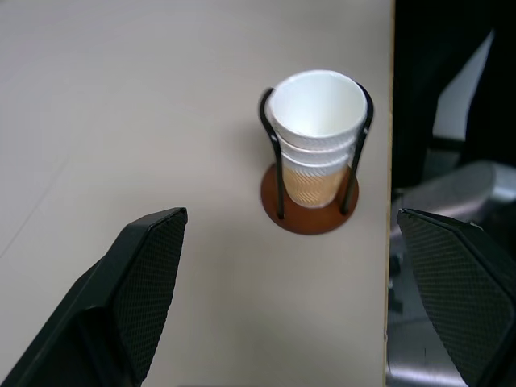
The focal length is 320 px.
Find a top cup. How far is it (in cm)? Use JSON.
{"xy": [318, 106], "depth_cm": 25.8}
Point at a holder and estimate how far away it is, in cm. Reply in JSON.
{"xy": [294, 218], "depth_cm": 32.8}
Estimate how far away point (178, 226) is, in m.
0.096
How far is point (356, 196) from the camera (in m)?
0.334
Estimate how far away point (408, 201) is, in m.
0.573
